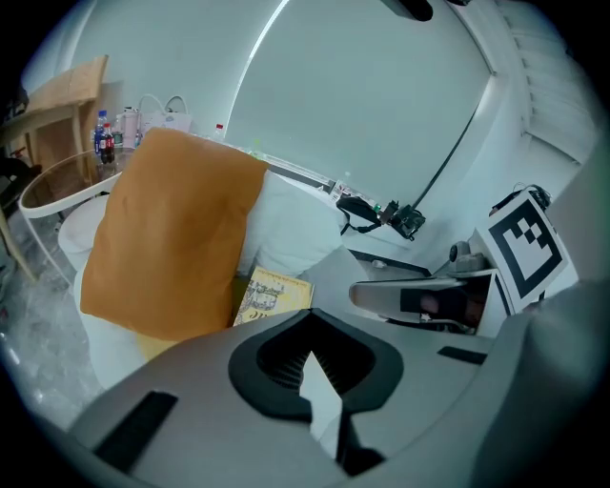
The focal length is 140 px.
Looking from the camera, how much further away is the white pillow seen at (291, 220) than pixel (206, 163)?
[A] 0.37 m
[B] 0.17 m
[B] 0.17 m
Camera-wise, pixel (264, 163) or pixel (428, 253), which is closer?
[A] pixel (264, 163)
[B] pixel (428, 253)
[A] pixel (264, 163)
For this image, determine the depth of pixel (273, 111).
[A] 0.62 m
[B] 1.00 m
[A] 0.62 m
How far are the white pillow seen at (291, 220) and pixel (264, 163) from each other?
[A] 0.29 m
[B] 0.20 m
[B] 0.20 m
Give the 3D distance separating pixel (257, 169) and pixel (299, 283).
[A] 0.22 m
[B] 0.35 m
[C] 0.14 m
[D] 0.55 m
[B] 0.35 m
Camera-wise, pixel (257, 169) or pixel (432, 201), which is closer?
[A] pixel (432, 201)
[B] pixel (257, 169)
[B] pixel (257, 169)
Tell me the distance from the viewpoint to pixel (299, 283).
[A] 0.07 m
[B] 0.37 m
[C] 0.12 m
[D] 0.21 m
[B] 0.37 m
